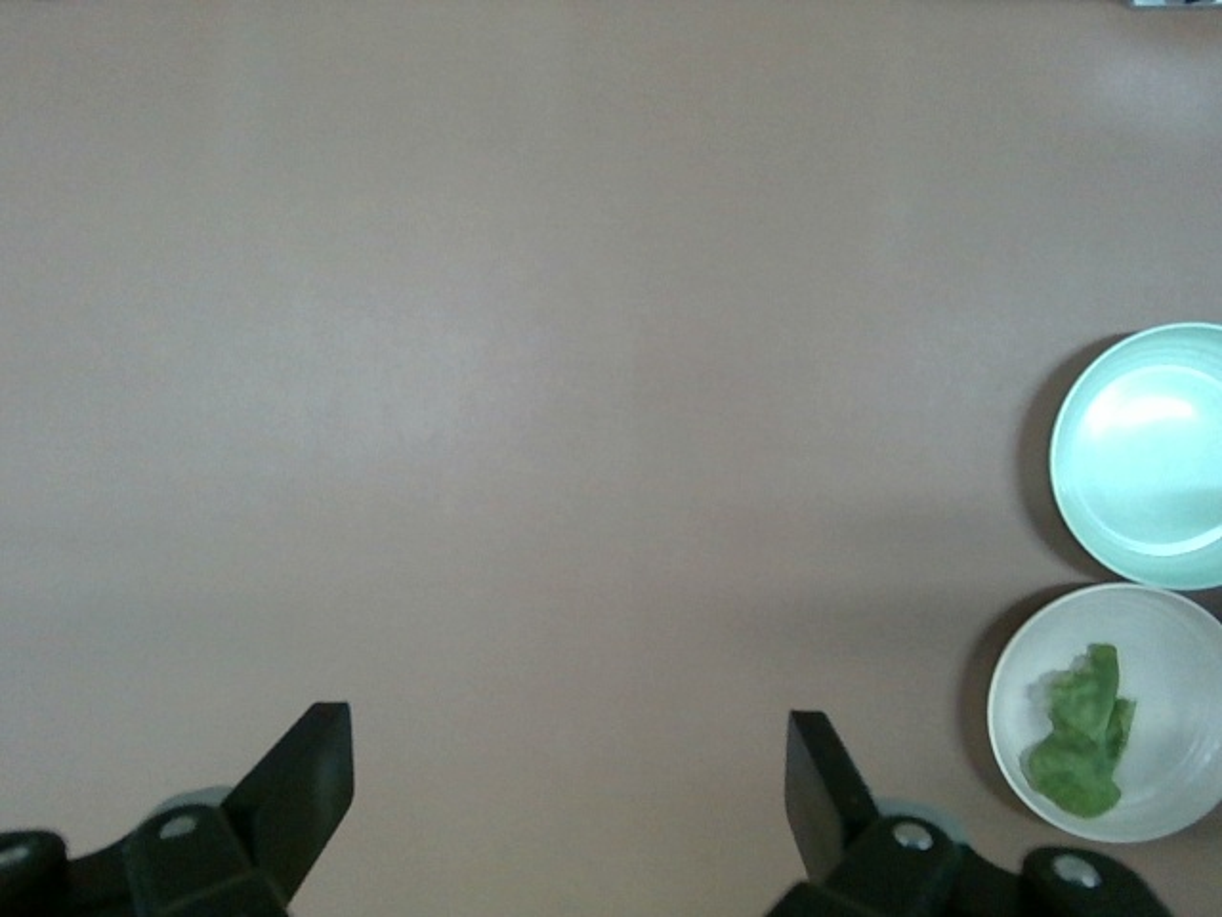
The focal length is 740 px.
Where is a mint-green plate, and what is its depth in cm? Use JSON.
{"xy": [1135, 459], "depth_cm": 56.4}
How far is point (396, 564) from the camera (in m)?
0.592
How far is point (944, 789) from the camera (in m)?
0.585
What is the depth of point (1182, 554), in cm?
55.9
